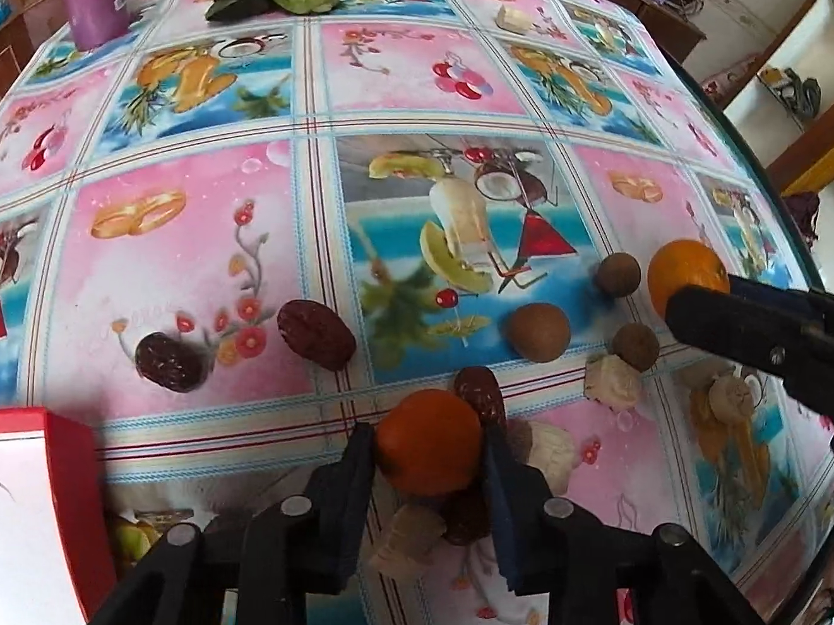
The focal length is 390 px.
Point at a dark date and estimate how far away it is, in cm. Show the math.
Location: (480, 395)
Endpoints: (460, 370), (505, 411)
Apparent span = sqrt((505 - 460)**2 + (411 - 370)**2) = 61 px
Actual span ~ 2.2 cm
Depth = focal length * actual span / apparent span = 390 * 2.2 / 61 = 14.1 cm
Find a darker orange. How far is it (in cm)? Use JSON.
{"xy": [429, 450], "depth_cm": 10.3}
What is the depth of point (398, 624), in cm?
10.7
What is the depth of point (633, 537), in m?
0.07
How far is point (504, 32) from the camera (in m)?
0.27
